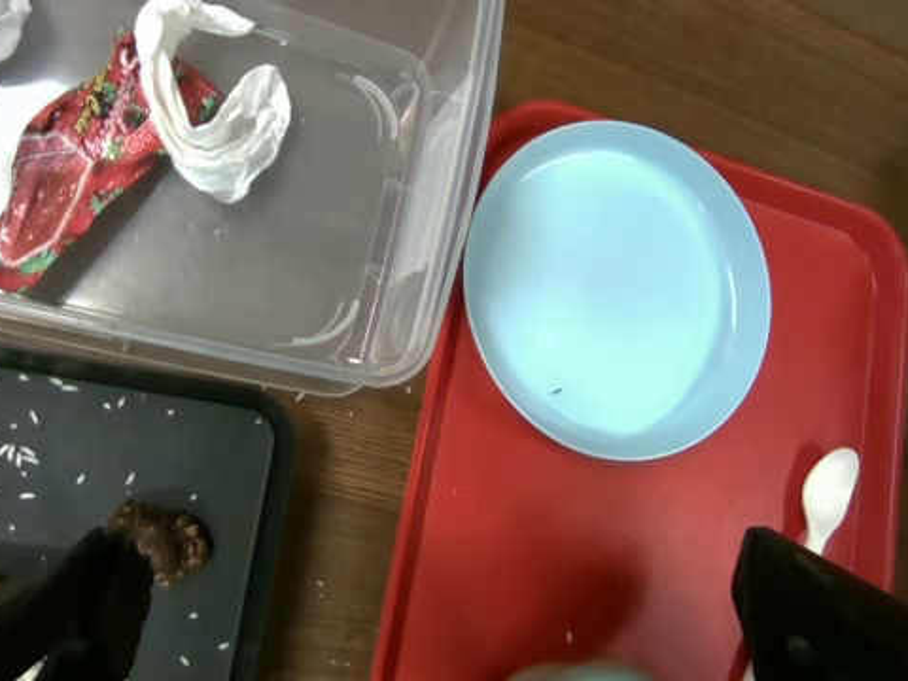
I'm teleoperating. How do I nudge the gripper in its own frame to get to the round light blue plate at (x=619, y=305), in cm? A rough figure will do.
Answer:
It's 10 cm right, 6 cm down and 25 cm forward in the gripper's frame.
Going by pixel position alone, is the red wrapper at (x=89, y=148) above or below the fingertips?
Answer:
The red wrapper at (x=89, y=148) appears above the fingertips in the image.
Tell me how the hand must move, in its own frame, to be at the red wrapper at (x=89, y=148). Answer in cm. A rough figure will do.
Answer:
The fingertips will meet the red wrapper at (x=89, y=148) after a gripper-frame move of 16 cm left, 3 cm up and 21 cm forward.
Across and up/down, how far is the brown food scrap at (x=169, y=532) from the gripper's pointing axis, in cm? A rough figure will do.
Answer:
The alignment correction needed for the brown food scrap at (x=169, y=532) in gripper coordinates is 12 cm left and 12 cm down.
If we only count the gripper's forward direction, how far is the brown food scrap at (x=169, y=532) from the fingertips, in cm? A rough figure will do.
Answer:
13 cm from the fingertips.
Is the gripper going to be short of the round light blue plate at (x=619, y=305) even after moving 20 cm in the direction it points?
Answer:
Yes
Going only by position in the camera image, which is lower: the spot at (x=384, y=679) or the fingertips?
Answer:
The spot at (x=384, y=679) is lower in the camera image.
